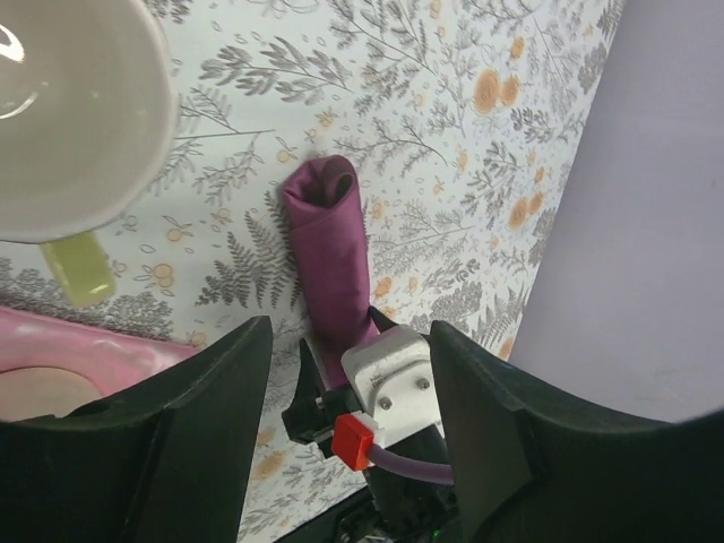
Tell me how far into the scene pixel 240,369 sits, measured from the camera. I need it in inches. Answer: 4.4
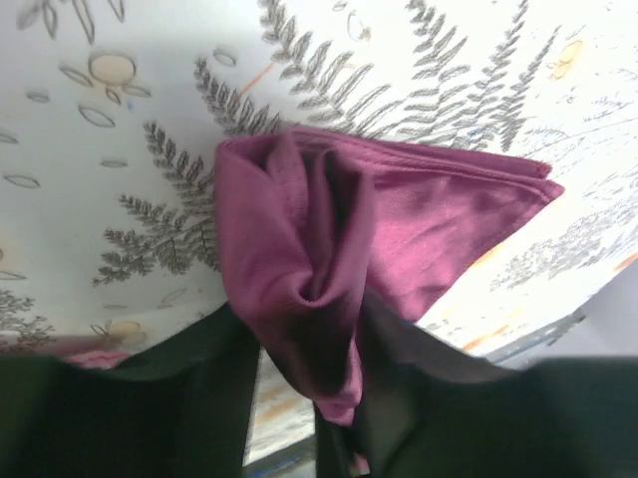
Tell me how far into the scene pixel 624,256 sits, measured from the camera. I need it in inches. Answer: 16.1
